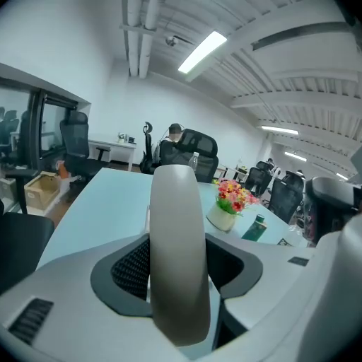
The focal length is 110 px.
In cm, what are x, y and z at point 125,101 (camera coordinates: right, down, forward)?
(-133.5, -193.3, 204.8)

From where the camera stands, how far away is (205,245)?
91 millimetres

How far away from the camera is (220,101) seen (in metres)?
2.96

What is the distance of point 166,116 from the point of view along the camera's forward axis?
2.58 metres

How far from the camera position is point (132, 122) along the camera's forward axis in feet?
7.58

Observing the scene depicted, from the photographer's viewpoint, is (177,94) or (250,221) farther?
(177,94)

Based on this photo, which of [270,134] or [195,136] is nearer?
[195,136]

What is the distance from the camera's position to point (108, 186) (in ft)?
1.44

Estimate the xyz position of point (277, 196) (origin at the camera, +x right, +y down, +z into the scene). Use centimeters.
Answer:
(120.2, 19.2, 107.0)

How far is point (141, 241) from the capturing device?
8.1 centimetres

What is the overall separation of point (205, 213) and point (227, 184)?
0.18 meters

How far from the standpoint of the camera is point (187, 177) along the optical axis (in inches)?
4.22

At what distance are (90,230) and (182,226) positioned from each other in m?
0.30

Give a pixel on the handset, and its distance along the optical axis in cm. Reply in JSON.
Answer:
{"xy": [178, 261], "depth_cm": 7.9}

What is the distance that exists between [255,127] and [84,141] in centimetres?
562.2

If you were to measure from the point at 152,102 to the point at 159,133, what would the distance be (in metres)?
0.85

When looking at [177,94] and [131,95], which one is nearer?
[131,95]

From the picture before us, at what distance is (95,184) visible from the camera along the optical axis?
0.41 metres
